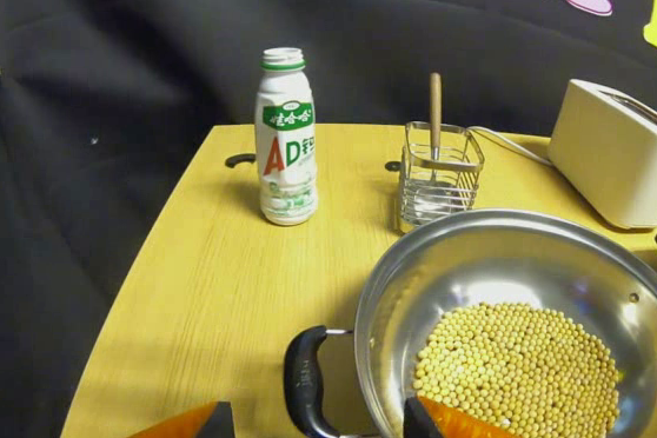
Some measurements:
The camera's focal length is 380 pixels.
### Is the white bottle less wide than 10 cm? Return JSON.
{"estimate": true}

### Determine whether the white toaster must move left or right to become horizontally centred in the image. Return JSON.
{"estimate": "left"}

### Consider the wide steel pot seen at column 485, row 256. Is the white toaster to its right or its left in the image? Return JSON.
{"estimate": "right"}

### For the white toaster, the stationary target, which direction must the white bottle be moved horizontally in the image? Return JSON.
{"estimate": "right"}

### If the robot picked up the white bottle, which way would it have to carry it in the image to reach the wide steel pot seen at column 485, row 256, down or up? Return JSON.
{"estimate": "down"}

